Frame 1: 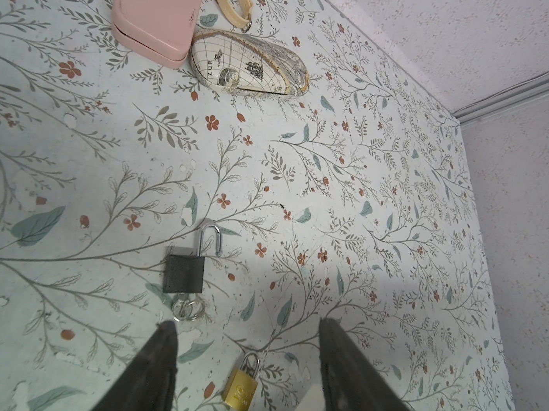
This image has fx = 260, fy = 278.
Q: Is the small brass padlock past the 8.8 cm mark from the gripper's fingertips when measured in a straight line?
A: yep
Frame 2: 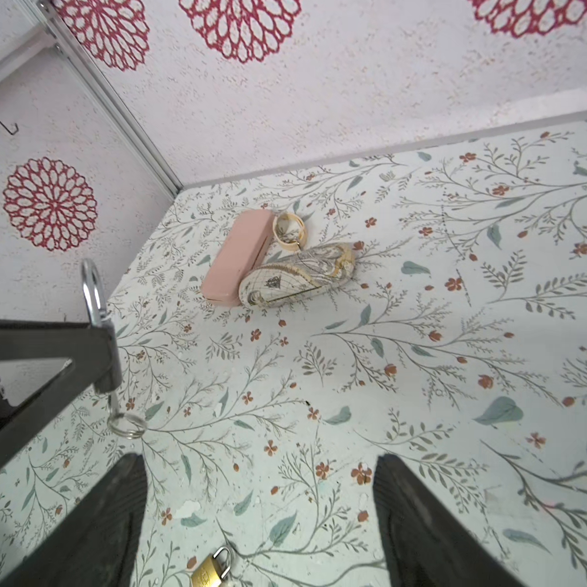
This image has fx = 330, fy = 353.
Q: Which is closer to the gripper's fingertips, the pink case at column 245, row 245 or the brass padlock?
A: the brass padlock
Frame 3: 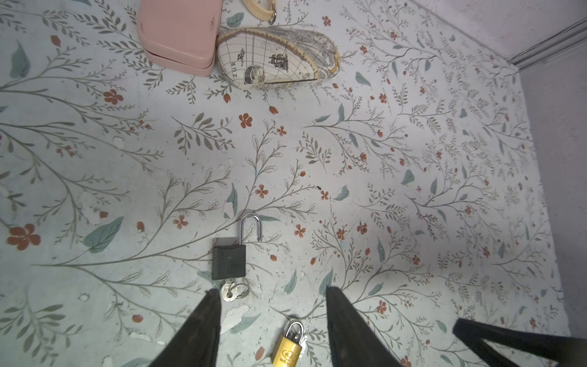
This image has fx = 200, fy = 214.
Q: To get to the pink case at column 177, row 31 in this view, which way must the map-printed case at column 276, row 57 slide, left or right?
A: left
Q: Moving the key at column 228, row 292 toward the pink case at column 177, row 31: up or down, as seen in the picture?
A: up
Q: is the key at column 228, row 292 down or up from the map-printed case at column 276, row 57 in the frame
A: down
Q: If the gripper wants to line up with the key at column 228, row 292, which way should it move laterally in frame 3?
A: left
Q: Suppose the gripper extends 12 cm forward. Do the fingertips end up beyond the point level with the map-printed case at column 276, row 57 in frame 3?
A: nope
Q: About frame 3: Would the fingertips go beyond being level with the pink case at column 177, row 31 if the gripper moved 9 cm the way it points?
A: nope
